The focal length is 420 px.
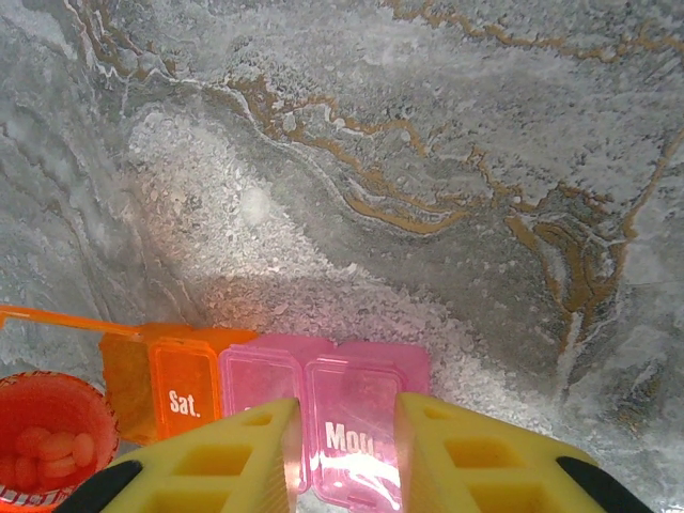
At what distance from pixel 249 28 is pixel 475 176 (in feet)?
0.28

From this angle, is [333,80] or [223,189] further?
[223,189]

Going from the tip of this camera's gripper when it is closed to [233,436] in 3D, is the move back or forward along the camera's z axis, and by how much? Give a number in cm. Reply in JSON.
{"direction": "back", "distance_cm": 2.1}

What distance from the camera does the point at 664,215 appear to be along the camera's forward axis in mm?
88

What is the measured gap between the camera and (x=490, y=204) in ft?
0.34

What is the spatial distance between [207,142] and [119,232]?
0.06 meters

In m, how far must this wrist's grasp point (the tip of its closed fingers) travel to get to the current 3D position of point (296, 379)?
0.02

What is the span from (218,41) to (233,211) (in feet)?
0.18

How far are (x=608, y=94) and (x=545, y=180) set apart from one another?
0.85 inches

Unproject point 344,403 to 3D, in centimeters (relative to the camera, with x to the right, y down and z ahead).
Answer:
(0.0, 3.6, 10.2)

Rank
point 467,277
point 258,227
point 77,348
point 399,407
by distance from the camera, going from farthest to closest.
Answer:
point 77,348, point 258,227, point 467,277, point 399,407

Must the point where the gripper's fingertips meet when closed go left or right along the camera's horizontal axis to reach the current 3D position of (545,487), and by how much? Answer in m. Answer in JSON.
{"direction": "right", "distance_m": 0.027}

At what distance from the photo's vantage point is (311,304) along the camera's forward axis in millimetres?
131

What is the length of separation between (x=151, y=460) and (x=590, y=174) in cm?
10.3

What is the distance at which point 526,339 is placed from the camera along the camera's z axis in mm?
103

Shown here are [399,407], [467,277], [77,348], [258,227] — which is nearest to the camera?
[399,407]

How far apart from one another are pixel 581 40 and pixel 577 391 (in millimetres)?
81

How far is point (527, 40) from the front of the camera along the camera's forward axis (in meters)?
0.10

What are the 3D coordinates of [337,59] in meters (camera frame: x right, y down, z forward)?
(-0.002, -0.056, 0.118)

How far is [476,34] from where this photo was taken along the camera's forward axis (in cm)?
10.1

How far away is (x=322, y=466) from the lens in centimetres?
10.7

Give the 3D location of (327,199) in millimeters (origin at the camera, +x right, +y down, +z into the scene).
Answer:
(-5, -17, 124)

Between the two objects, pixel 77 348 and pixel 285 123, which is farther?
pixel 77 348

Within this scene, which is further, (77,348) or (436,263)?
(77,348)

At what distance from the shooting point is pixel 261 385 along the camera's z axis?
111mm

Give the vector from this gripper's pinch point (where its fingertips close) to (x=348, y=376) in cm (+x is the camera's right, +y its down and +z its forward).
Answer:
(0.0, -0.7, 0.7)

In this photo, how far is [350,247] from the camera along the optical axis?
0.402 ft
